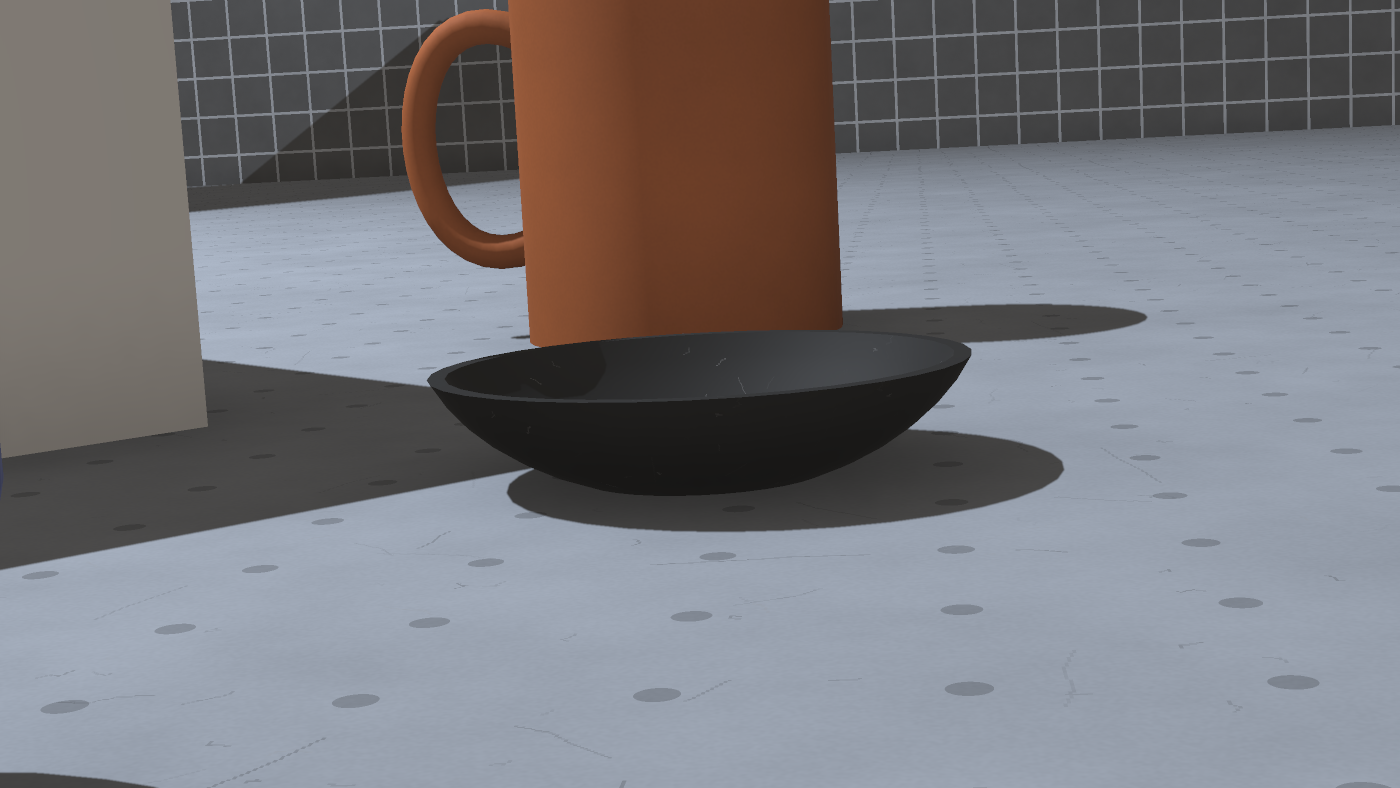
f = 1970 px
I'm trying to figure out if the point at x=618, y=608 or the bowl located at x=701, y=427 is closer to the camera. Which?
Answer:
the point at x=618, y=608
I'm trying to figure out if the mug located at x=653, y=164 or the point at x=1207, y=29 is closer to the camera. Which?
Answer:
the mug located at x=653, y=164
I'm trying to figure out if the point at x=209, y=366 or the point at x=129, y=321 is closer to the camera. Which?
Answer:
the point at x=129, y=321
I'm trying to figure out if the point at x=815, y=193 or the point at x=1183, y=650 is closer to the camera. Which?
Answer:
the point at x=1183, y=650
What is the distance between the camera and the point at x=1204, y=725?
Answer:
7.5 in
How distant is the mug located at x=653, y=164 from the bowl located at x=701, y=427?
Answer:
9.1 in
Distance of the point at x=129, y=321 relative to the point at x=618, y=608?
Answer:
8.0 in
